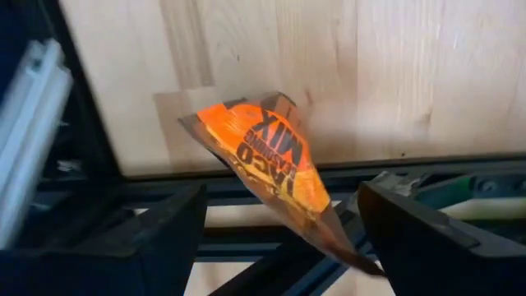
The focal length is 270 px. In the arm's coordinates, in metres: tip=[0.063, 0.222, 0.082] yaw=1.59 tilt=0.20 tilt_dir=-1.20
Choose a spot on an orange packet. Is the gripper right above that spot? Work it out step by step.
Orange packet: pixel (275, 168)
Spot straight below the gripper: (291, 180)
Offset right in the picture ~ -0.007 m
Offset up in the picture ~ 0.006 m
Picture right, in the arm's axes = (cos(yaw), sin(yaw)) = (cos(1.59), sin(1.59)) = (-0.019, 1.000)
Picture up, in the arm's axes = (-sin(yaw), cos(yaw)) = (-1.000, -0.019)
Move = offset right * picture right + offset up * picture up = -0.007 * (-0.019, 1.000) + 0.006 * (-1.000, -0.019) = (-0.006, -0.007) m
New position = tip + move = (0.063, 0.222) + (-0.006, -0.007) = (0.057, 0.215) m
Distance to move = sqrt((-0.006)**2 + (-0.007)**2) = 0.009 m
Lined up (within 0.02 m)? 0.009 < 0.02, so yes
